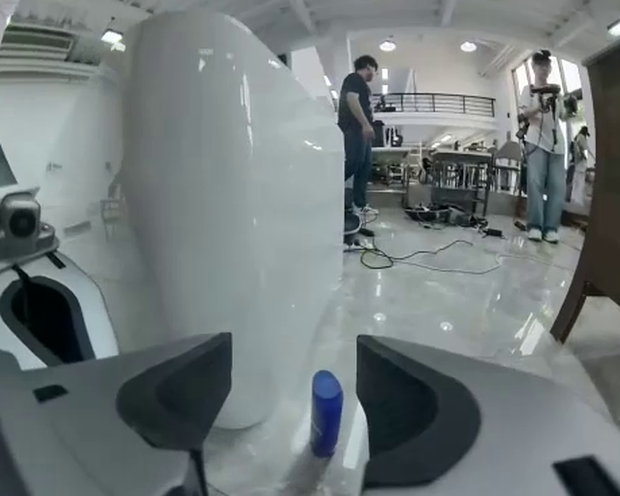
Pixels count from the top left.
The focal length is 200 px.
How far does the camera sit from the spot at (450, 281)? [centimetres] Approximately 75.0 cm
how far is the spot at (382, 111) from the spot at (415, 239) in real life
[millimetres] Approximately 8581 mm
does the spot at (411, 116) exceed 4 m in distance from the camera Yes
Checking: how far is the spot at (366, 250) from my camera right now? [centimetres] Approximately 107.4 cm
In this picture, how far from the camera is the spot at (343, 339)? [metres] Approximately 0.497 m
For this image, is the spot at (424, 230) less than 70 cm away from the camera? No
